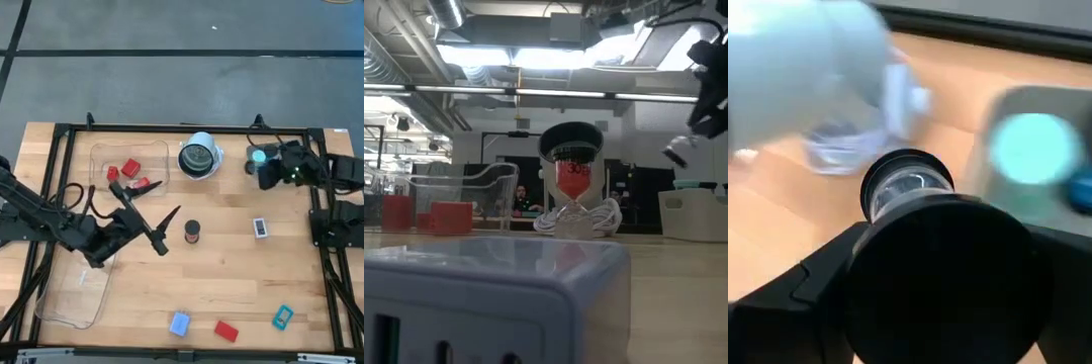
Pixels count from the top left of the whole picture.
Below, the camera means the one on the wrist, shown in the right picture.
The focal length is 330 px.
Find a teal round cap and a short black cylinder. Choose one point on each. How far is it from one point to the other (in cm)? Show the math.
Teal round cap: at (1035, 147), depth ≈ 18.2 cm
Short black cylinder: at (939, 273), depth ≈ 6.9 cm
Difference in the image plane ≈ 7.5 cm
Depth difference = 18.2 - 6.9 = 11.3 cm
Distance = √(difference in the image plane² + depth difference²) = √(7.5² + 11.3²) = 13.6 cm
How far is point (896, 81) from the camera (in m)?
0.275
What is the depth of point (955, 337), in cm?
7.2
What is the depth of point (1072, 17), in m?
0.316
